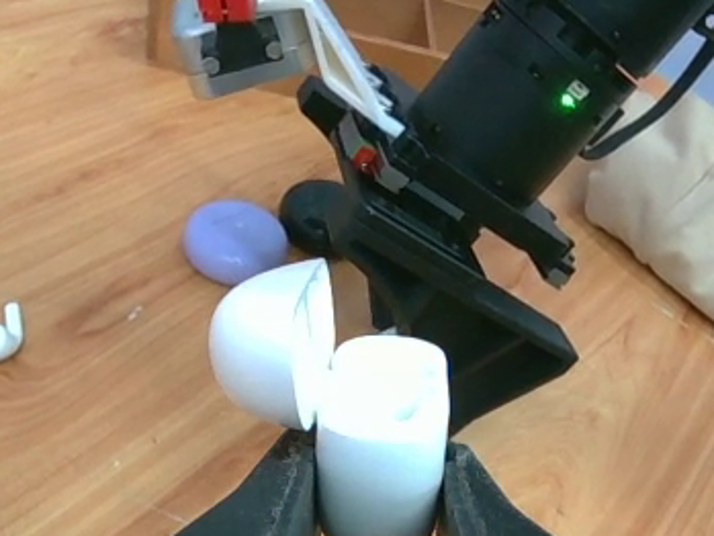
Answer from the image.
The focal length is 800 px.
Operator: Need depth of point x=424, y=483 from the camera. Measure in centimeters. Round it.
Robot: About 12 centimeters.
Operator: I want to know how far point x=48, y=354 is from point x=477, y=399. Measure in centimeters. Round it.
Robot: About 18 centimeters.
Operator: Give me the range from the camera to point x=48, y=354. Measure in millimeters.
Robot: About 331 millimeters.
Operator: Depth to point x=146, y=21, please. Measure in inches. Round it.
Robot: About 20 inches.
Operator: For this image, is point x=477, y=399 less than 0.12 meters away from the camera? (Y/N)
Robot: N.
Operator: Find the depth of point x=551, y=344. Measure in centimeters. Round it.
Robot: About 27 centimeters.
